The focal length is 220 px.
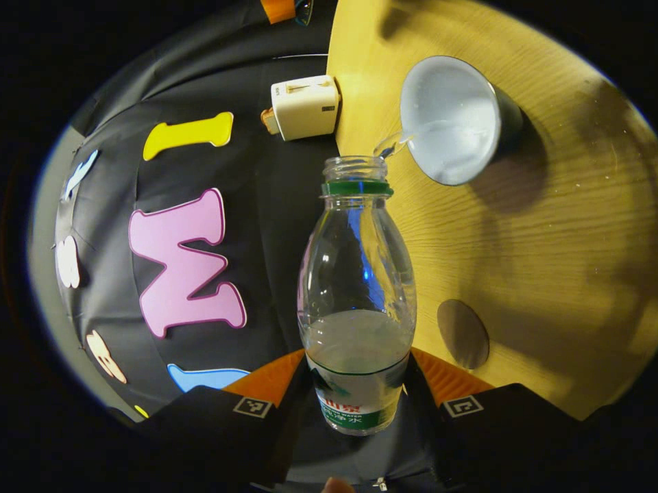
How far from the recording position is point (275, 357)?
0.47 metres

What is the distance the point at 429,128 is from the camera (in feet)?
0.31

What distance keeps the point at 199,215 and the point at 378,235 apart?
0.53 m

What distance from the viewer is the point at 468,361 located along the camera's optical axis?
14.5cm

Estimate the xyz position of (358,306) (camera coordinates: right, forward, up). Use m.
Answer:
(0.012, 0.088, -0.028)

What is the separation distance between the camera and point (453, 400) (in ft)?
0.19

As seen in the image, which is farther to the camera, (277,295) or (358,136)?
(277,295)

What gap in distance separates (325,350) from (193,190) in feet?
1.88

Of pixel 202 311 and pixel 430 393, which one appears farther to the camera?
pixel 202 311

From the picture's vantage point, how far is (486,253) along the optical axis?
115 millimetres

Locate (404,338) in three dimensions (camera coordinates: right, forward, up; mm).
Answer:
(35, 92, -50)

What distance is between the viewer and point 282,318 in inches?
19.32

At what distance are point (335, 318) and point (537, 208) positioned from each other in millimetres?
112

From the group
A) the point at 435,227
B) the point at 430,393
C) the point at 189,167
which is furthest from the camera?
the point at 189,167

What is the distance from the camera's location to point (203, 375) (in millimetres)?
412

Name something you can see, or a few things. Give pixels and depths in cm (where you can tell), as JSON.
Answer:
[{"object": "round brown coaster", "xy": [462, 333], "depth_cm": 15.6}, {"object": "clear water bottle", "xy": [358, 294]}, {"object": "open white teacup", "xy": [451, 120]}]

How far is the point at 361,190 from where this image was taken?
3.38 inches

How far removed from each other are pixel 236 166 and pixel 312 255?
55.8 centimetres
